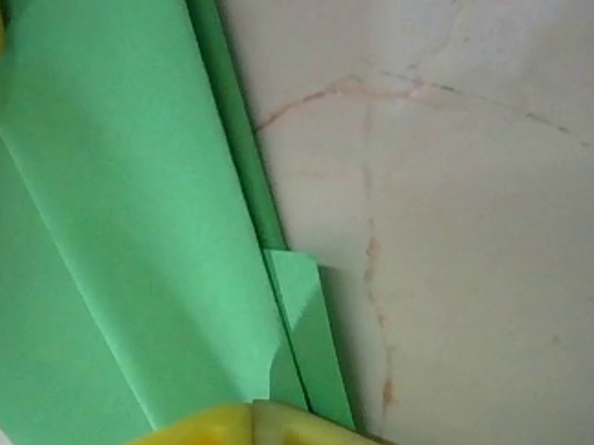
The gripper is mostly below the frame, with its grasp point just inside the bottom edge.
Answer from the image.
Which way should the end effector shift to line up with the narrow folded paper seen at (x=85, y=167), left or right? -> Left.
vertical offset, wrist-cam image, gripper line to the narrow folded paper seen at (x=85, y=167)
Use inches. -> Up by 1.1 inches.
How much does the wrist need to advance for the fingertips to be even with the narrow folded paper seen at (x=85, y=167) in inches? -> 1.0 inches.
